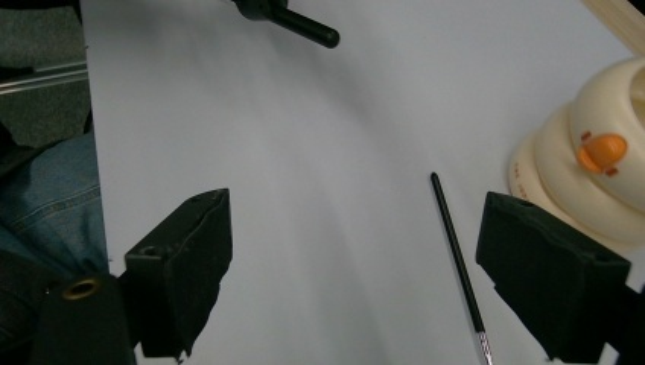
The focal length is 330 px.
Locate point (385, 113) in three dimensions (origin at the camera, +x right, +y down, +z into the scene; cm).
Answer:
(5.4, -5.9, 28.0)

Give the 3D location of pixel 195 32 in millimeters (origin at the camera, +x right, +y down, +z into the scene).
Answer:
(-119, -140, 308)

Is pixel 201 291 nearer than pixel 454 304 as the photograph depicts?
Yes

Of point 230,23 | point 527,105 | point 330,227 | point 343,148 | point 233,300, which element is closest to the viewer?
point 233,300

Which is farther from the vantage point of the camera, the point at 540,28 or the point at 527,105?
the point at 540,28

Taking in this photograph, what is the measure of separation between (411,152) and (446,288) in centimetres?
10.5

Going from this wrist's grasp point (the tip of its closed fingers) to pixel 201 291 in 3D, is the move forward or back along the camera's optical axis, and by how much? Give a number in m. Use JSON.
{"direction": "back", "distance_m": 0.037}

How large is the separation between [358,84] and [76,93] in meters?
1.020

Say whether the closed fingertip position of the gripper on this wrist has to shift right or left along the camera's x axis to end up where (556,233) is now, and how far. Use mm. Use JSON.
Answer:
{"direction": "right", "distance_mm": 43}

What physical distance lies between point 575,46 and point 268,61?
1.007 feet

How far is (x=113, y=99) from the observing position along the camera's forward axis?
10.63 inches

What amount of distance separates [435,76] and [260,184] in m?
0.187

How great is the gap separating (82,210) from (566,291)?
383mm

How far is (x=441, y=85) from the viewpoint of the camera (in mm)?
297

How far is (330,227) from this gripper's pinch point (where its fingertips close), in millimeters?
124

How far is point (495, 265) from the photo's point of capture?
0.089m

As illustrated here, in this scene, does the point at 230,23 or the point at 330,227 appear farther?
the point at 230,23

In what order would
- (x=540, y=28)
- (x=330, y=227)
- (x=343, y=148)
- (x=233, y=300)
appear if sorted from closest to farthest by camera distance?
1. (x=233, y=300)
2. (x=330, y=227)
3. (x=343, y=148)
4. (x=540, y=28)

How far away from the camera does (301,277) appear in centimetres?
21.8

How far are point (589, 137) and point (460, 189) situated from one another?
3.55 inches

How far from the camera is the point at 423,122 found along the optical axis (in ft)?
0.912

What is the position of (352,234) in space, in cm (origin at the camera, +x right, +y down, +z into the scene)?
(2.1, 3.7, 23.2)

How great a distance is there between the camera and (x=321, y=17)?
0.327 meters

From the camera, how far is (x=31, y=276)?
26.8cm

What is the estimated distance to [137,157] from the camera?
249 millimetres

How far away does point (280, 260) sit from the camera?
0.728ft

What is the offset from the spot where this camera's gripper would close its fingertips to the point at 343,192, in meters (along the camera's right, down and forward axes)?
(0.007, 0.001, 0.134)
